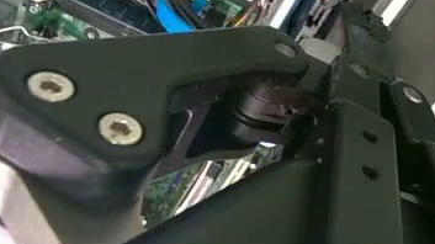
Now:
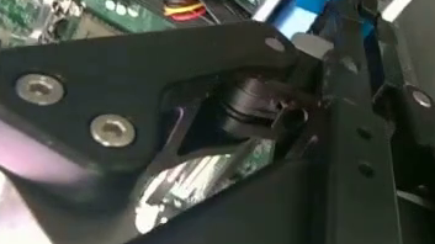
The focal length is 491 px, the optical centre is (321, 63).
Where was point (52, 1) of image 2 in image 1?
hidden
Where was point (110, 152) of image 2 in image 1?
on the gripper
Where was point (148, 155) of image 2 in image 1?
on the gripper
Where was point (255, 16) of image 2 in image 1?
hidden
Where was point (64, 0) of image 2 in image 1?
hidden
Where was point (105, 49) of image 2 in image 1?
on the gripper
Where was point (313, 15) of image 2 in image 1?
hidden
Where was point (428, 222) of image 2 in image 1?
on the gripper
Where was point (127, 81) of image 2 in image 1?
on the gripper
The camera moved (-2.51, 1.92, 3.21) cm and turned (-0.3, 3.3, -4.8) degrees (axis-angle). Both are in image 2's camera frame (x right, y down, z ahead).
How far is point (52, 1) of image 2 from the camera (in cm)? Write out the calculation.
Match in image 1: hidden, so can't triangulate
Depth ≈ 33.2 cm
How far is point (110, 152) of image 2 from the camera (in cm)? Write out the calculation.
Match in image 1: it moves with the camera, so can't triangulate
Depth ≈ 6.6 cm
